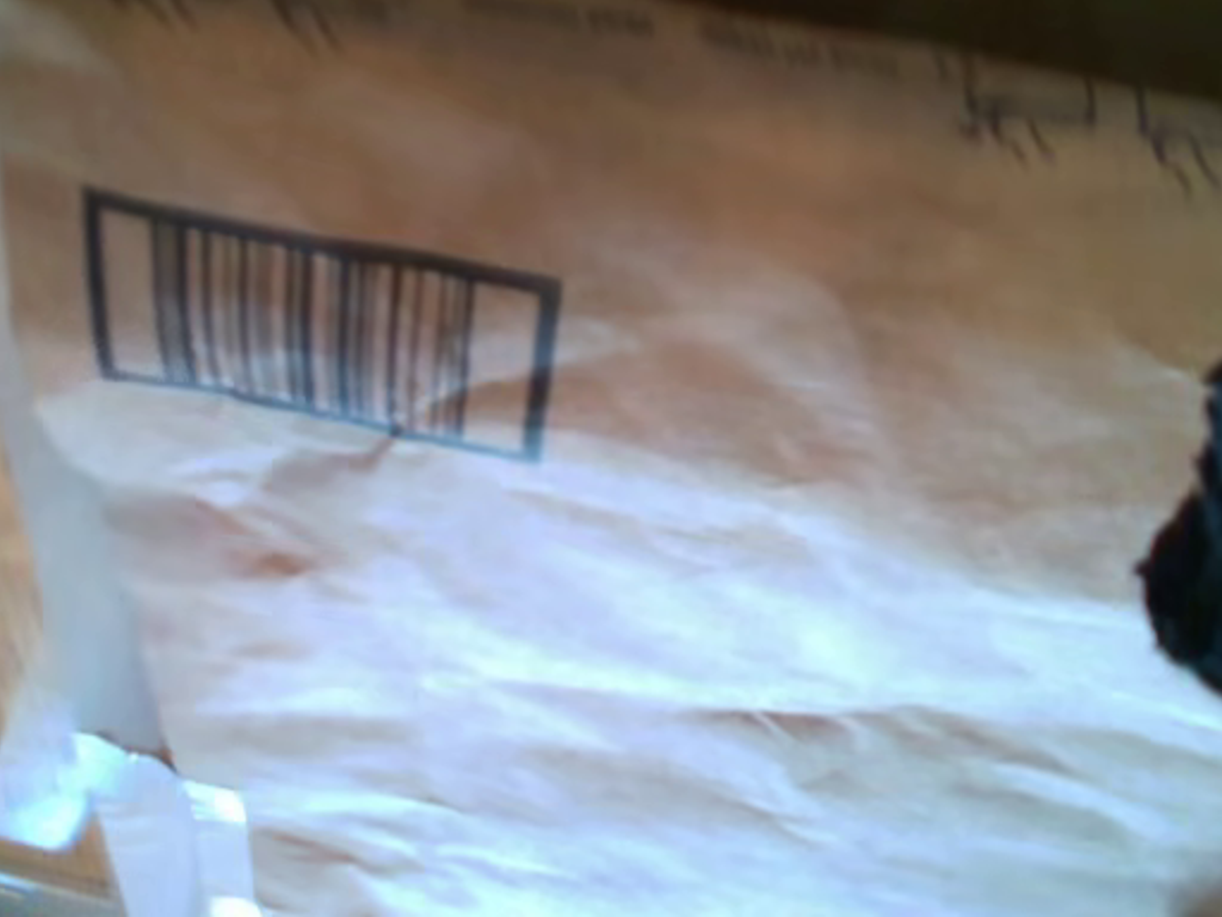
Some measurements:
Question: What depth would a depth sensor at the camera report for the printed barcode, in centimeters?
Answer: 22.8 cm.

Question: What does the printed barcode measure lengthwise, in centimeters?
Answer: 7.6 cm.

